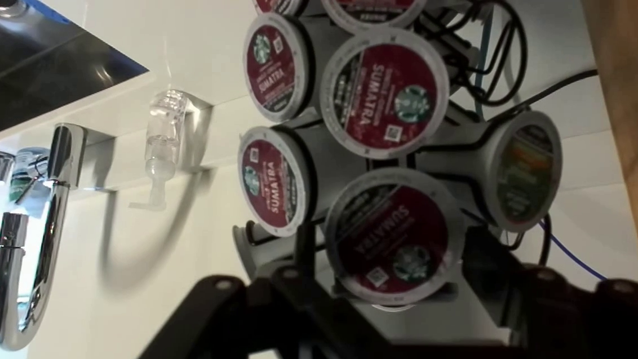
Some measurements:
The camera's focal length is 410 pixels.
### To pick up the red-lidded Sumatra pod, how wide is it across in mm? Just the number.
49

